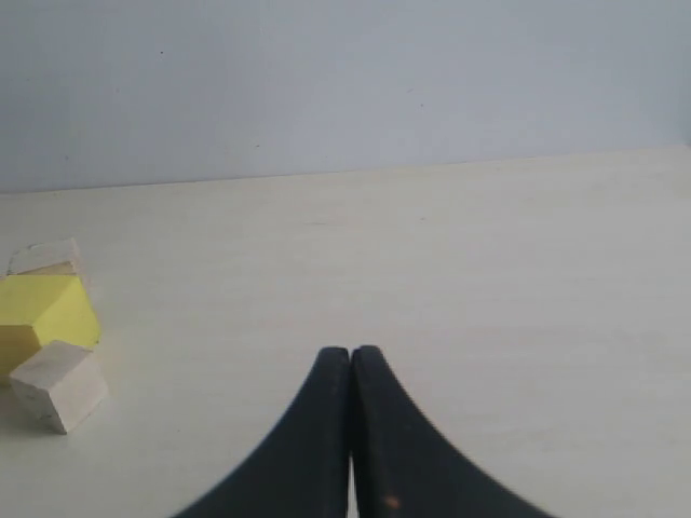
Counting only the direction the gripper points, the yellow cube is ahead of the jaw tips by 242 mm.
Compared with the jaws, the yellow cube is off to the left.
